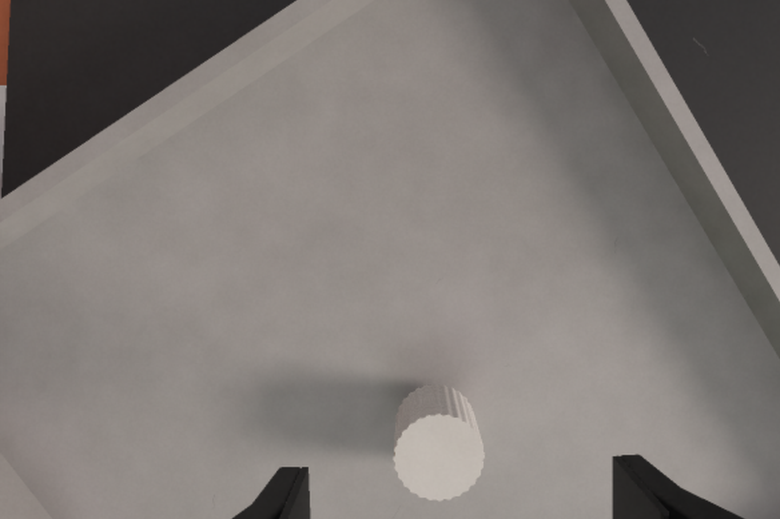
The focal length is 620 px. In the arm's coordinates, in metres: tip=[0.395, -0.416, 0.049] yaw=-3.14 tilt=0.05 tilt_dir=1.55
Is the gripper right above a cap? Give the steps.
Cap: pixel (437, 443)
Spot straight below the gripper: (449, 426)
Error right in the image: about -0.004 m
Error up in the image: about -0.005 m
Image right, in the arm's axes = (cos(yaw), sin(yaw)) = (cos(-3.14), sin(-3.14)) = (-1.000, -0.002)
Image up, in the arm's axes = (-sin(yaw), cos(yaw)) = (0.002, -1.000)
Move = error right * image right + error up * image up = -0.004 * (-1.000, -0.002) + (-0.005) * (0.002, -1.000) = (0.004, 0.005) m
Target = tip + move = (0.395, -0.416) + (0.004, 0.005) = (0.399, -0.411) m
Length of the move = sqrt(0.004^2 + 0.005^2) = 0.006 m
Lined up (within 0.02 m)? 0.006 < 0.02, so yes
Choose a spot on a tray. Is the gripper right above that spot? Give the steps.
Tray: pixel (392, 263)
Spot straight below the gripper: (449, 426)
Error right in the image: about -0.018 m
Error up in the image: about 0.050 m
Image right, in the arm's axes = (cos(yaw), sin(yaw)) = (cos(-3.14), sin(-3.14)) = (-1.000, -0.002)
Image up, in the arm's axes = (-sin(yaw), cos(yaw)) = (0.002, -1.000)
Move = error right * image right + error up * image up = -0.018 * (-1.000, -0.002) + 0.050 * (0.002, -1.000) = (0.018, -0.050) m
Target = tip + move = (0.395, -0.416) + (0.018, -0.050) = (0.413, -0.466) m
Length of the move = sqrt(0.018^2 + (-0.050)^2) = 0.053 m
Lined up (within 0.02 m)? 0.053 >= 0.02, so no
